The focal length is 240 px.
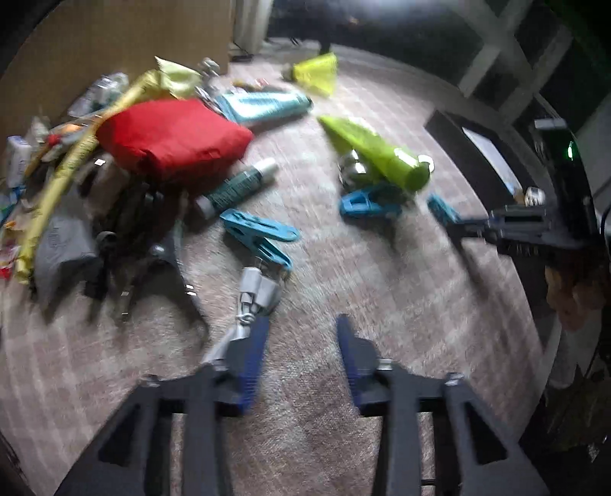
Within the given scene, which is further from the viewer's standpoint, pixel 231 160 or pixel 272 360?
pixel 231 160

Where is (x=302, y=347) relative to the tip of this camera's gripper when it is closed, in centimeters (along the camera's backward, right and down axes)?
(-1.4, 0.0, 2.1)

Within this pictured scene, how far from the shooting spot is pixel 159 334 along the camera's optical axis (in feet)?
0.411

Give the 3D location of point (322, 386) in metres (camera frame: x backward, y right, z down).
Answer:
(-0.136, 0.013, 0.082)

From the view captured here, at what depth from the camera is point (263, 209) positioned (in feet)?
0.587

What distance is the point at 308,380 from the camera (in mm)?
136

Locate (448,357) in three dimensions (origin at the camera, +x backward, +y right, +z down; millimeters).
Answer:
(-162, 125, 84)

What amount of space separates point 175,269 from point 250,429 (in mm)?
116

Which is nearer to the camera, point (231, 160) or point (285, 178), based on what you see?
point (231, 160)

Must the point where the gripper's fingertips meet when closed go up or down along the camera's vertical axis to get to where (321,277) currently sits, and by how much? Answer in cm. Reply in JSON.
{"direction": "up", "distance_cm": 2.2}

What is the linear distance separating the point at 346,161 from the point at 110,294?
0.218 metres

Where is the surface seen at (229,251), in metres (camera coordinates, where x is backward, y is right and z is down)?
(-0.159, -0.051, -0.005)

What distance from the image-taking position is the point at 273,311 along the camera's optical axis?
0.149m

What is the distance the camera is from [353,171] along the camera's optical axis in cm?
18.9

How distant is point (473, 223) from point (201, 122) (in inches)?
9.60

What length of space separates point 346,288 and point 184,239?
122mm

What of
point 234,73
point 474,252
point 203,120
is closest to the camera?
point 203,120

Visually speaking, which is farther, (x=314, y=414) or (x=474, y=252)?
(x=474, y=252)

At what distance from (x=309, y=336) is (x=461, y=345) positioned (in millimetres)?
145

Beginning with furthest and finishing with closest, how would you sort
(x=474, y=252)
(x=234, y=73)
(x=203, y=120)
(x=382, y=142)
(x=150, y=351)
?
1. (x=234, y=73)
2. (x=474, y=252)
3. (x=382, y=142)
4. (x=203, y=120)
5. (x=150, y=351)

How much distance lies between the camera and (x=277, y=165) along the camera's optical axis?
18.5 centimetres

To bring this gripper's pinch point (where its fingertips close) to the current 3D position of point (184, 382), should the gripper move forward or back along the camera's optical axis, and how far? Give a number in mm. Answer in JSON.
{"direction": "back", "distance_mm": 65}

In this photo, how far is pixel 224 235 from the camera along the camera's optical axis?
0.533 feet

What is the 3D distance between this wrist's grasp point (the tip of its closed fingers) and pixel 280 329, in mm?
23

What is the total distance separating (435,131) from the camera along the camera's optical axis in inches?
11.88

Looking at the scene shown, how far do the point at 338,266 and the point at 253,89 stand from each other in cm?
23.1

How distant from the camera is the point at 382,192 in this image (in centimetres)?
20.0
